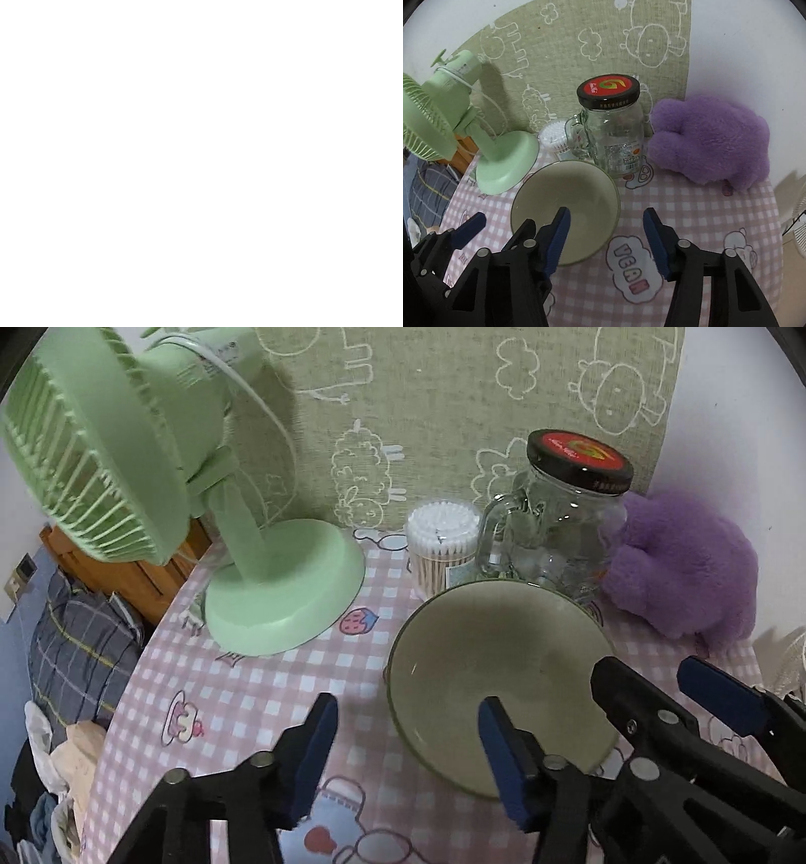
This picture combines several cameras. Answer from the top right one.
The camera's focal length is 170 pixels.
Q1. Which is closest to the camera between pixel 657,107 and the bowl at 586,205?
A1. bowl at 586,205

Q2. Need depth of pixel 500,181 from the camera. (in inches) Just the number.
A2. 10.6

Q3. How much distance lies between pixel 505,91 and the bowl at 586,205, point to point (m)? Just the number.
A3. 0.294

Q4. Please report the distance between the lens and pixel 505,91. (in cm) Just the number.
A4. 28.6

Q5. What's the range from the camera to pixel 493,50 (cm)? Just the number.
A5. 20.9

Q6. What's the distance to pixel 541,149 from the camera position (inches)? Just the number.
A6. 12.9

